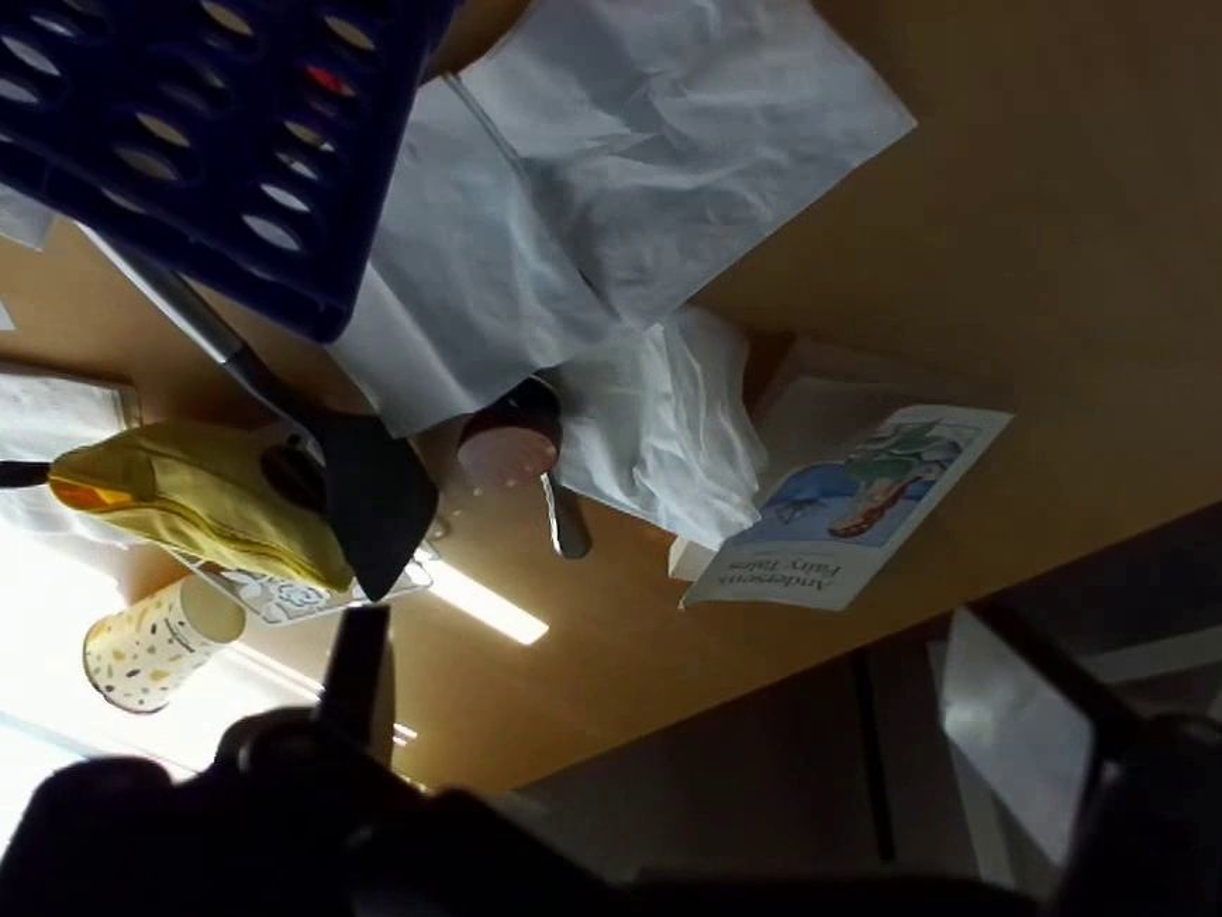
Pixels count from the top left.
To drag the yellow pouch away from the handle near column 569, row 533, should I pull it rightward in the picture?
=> no
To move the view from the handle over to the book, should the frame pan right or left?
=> right
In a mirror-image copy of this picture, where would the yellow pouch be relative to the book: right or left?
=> right
